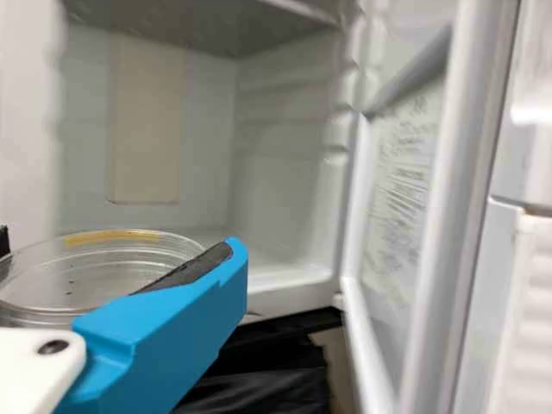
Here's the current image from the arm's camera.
the spot at pixel [71, 177] depth - 20 inches
dist the spot at pixel [357, 286] to the spot at pixel [71, 177] - 15 inches
distance from camera to the spot at pixel [357, 286] - 15 inches
camera range to the spot at pixel [71, 201] - 20 inches
the spot at pixel [202, 214] z-depth - 24 inches
the spot at pixel [226, 197] depth - 24 inches
